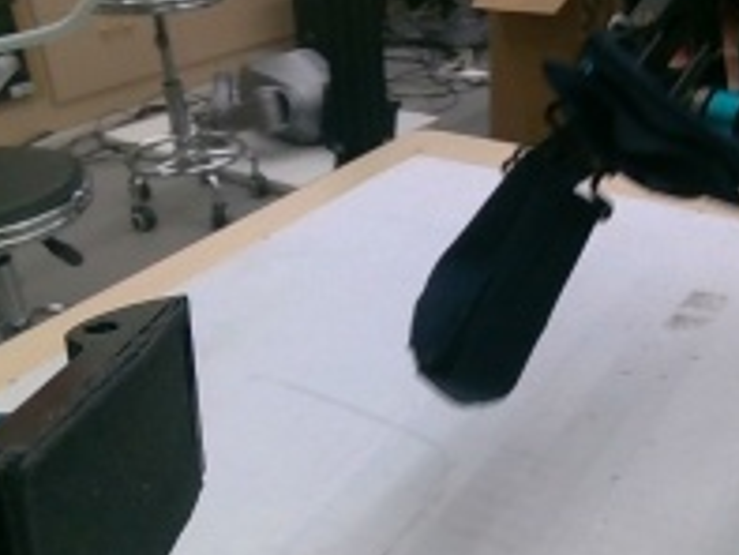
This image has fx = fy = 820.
How far away from the viewer does the surface at (399, 170) sit? Measure in centimetres. Roughly is fine. Reply in plain English.
Answer:
About 70 cm.
I'd like the distance from the camera to the surface at (369, 511). Measure in centimetres. Roughly is fine. Reply in plain English.
Answer:
Approximately 35 cm.
Measure the straight-line distance from the surface at (710, 58) to the surface at (399, 170). Measure in centimetres. Roughly is fine. Reply in plain English.
Answer:
Best guess: 43 cm.
Tell me how far into the scene the surface at (9, 316) sits, measured from the camera. Measure in centimetres. Roughly is fine. Reply in plain English.
Answer:
135 cm from the camera.
